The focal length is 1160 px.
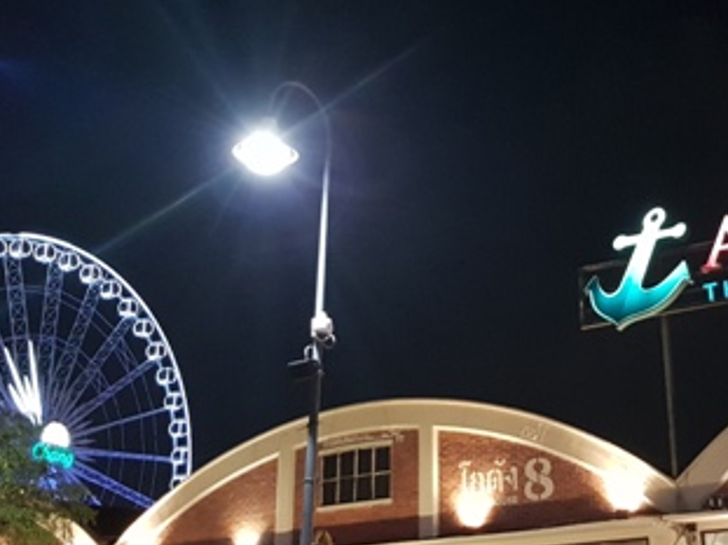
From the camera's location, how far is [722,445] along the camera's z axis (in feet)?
64.7

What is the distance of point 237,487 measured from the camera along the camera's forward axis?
87.2ft

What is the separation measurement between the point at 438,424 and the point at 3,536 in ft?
31.9

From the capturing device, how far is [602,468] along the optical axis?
21.3 meters

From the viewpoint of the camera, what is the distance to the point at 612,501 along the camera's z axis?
2097 centimetres

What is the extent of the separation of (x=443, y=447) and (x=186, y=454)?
40.8 ft

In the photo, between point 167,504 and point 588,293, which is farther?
point 167,504

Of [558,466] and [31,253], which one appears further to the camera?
[31,253]

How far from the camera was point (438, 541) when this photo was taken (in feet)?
73.9

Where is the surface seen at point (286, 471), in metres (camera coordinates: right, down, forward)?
(-1.64, 4.34, 25.72)

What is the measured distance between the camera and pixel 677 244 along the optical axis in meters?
22.6

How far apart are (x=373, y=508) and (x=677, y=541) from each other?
267 inches

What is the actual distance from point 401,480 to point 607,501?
15.3 ft

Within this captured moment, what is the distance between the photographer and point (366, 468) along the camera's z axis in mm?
24461

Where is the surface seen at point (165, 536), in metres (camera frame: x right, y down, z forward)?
(-4.52, 6.09, 27.54)

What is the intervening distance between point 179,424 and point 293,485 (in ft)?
30.3

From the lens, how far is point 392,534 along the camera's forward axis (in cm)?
2355

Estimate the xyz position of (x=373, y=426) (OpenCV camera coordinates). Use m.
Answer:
(0.22, 3.25, 24.52)

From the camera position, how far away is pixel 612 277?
23.2 meters

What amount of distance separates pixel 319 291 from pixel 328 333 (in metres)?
0.66

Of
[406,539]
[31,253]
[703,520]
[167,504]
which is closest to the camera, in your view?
[703,520]

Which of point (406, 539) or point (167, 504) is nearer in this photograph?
point (406, 539)

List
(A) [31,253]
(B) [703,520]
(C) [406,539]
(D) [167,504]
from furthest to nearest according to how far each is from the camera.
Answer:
(A) [31,253]
(D) [167,504]
(C) [406,539]
(B) [703,520]
